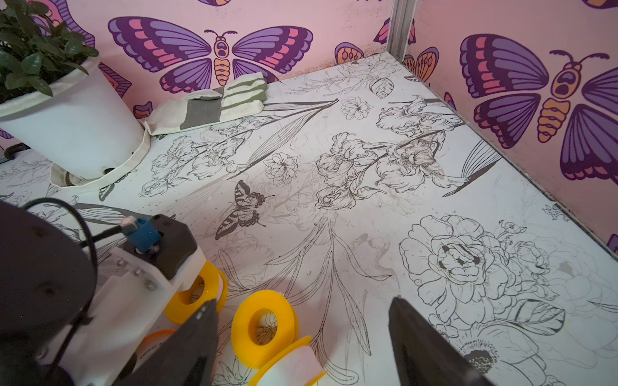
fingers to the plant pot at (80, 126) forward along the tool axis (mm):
253
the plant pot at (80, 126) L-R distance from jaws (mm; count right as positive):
-325
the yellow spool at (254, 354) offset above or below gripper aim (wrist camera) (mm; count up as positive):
-111
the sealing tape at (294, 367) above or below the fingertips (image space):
below
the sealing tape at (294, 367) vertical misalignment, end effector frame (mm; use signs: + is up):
-89
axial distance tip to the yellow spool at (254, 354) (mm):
43
